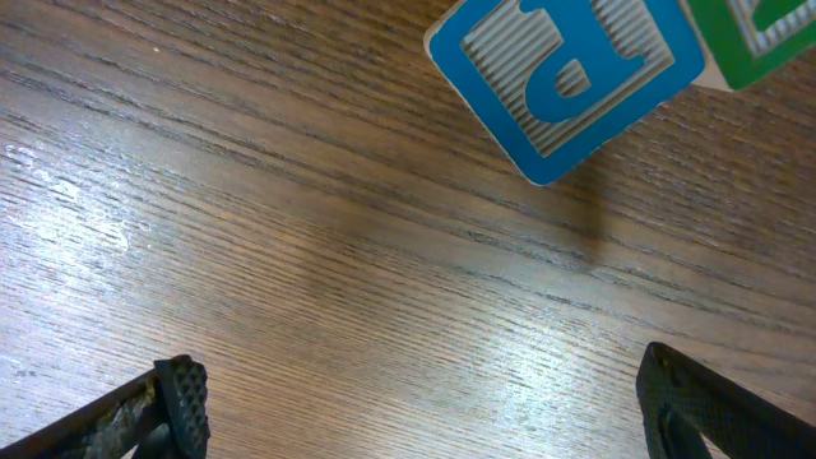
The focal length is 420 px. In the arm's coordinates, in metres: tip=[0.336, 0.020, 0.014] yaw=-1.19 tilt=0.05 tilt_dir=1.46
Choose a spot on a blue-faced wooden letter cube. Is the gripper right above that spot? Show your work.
Blue-faced wooden letter cube: pixel (562, 68)
Going straight down, the gripper lands at: (409, 314)
Gap right in the picture ≈ 0.023 m
Gap up in the picture ≈ 0.067 m
Picture right, in the arm's axes = (cos(yaw), sin(yaw)) = (cos(-1.19), sin(-1.19)) = (0.372, -0.928)
Picture up, in the arm's axes = (-sin(yaw), cos(yaw)) = (0.928, 0.372)
Move = gap right · picture right + gap up · picture up = 0.023 · (0.372, -0.928) + 0.067 · (0.928, 0.372) = (0.071, 0.004) m
New position = tip + move = (0.336, 0.020) + (0.071, 0.004) = (0.407, 0.024) m
Length of the move = √(0.071² + 0.004²) = 0.071 m
Lined up (within 0.02 m)? 0.071 ≥ 0.02, so no
